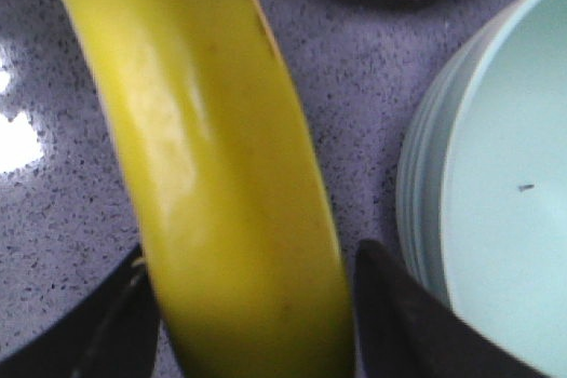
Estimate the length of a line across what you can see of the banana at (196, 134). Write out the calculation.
Physical size ≈ 3.4 cm
Edge pixels: (120, 164), (297, 97)
Apparent size = √((297 - 120)² + (164 - 97)²) = 189 px
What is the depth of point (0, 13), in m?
0.23
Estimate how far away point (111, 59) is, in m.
0.09
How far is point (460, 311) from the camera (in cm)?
18.1
